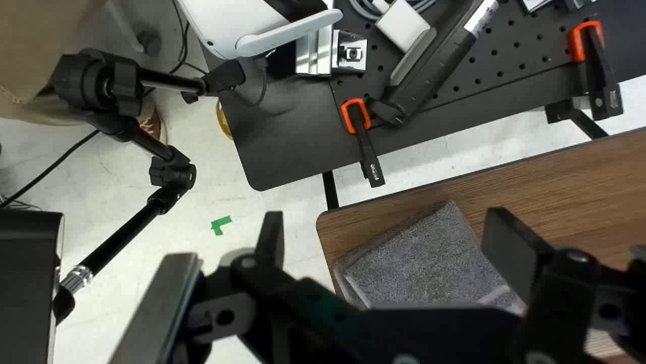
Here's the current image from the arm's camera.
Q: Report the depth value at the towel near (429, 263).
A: 48.0 centimeters
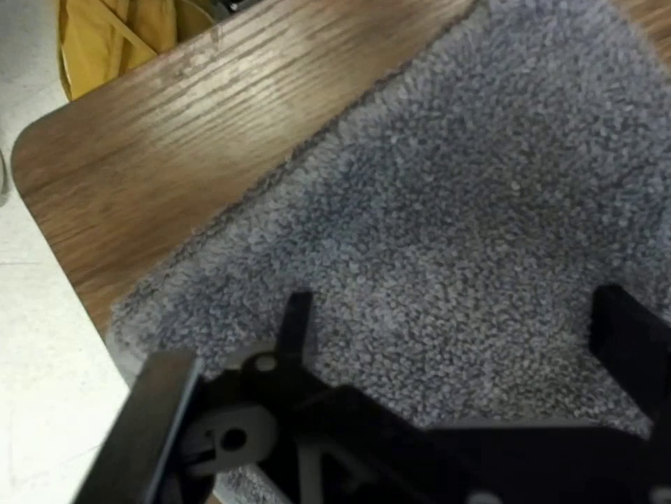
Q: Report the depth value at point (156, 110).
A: 18.1 centimeters
